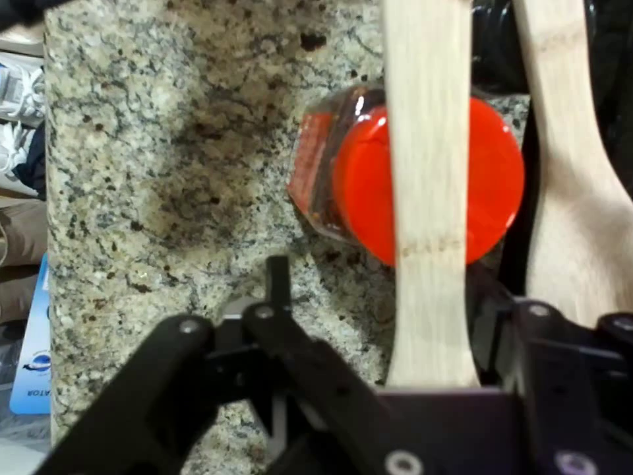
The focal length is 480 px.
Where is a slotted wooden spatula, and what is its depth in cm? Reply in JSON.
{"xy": [426, 24], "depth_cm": 12.5}
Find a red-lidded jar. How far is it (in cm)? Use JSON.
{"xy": [341, 180], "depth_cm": 14.8}
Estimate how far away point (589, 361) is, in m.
0.11
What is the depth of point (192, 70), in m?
0.27
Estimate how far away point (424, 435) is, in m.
0.08
